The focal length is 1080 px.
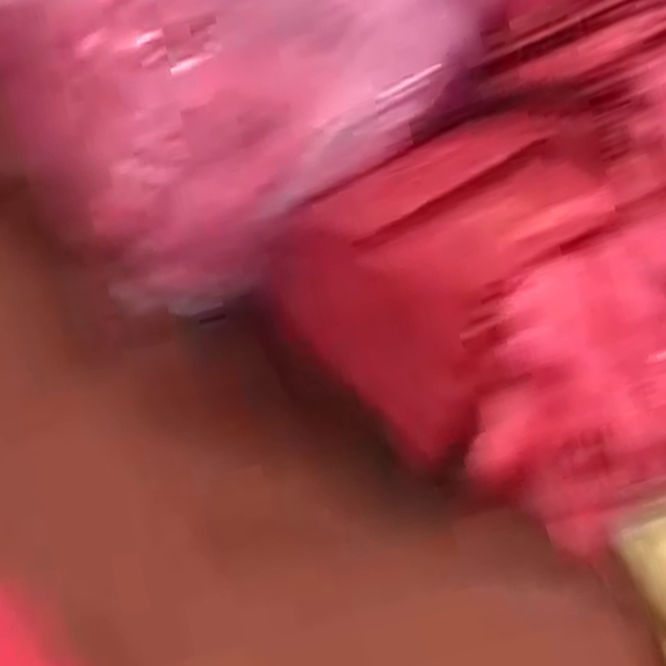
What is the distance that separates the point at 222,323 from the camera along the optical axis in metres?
0.65

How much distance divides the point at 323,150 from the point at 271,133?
3.2cm

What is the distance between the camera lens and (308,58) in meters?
0.63

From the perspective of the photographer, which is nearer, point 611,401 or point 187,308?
point 611,401

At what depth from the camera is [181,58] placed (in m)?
0.62

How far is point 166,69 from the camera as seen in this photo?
619 mm

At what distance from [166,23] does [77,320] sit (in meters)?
0.18

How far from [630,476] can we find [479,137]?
0.696ft

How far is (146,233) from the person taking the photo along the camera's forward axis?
63.8 centimetres

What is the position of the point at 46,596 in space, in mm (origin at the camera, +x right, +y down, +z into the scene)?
(-129, 119, 469)

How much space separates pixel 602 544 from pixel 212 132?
1.039 ft

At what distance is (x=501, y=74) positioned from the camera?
2.167ft

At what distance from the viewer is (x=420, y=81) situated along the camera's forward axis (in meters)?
0.64

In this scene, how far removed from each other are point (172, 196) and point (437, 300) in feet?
0.55

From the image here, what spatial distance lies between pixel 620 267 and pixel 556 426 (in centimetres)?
8.7

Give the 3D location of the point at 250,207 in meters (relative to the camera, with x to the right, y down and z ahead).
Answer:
(-0.050, -0.075, 0.644)

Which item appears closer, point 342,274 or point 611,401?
point 611,401

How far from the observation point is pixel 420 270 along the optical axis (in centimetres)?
65.3

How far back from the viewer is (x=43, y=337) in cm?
62.3

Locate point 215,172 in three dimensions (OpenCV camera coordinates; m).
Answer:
(-0.070, -0.095, 0.636)
